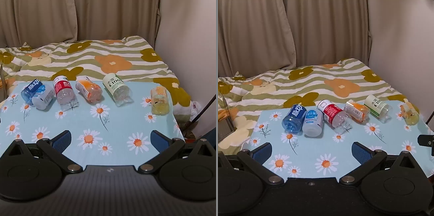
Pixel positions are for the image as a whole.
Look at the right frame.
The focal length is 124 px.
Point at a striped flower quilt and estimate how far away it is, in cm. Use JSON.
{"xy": [297, 83], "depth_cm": 107.5}
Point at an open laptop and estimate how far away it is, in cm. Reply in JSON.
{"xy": [223, 126], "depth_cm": 72.6}
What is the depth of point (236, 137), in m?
0.640
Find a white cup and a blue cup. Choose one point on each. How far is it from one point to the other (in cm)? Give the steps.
White cup: at (313, 123), depth ≈ 35.9 cm
Blue cup: at (294, 119), depth ≈ 38.2 cm
Difference in the image plane ≈ 6.0 cm
Depth difference = 38.2 − 35.9 = 2.3 cm
Straight-line distance = √(difference in the image plane² + depth difference²) = √(6.0² + 2.3²) = 6.4 cm
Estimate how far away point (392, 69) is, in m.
0.974
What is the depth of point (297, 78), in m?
1.159
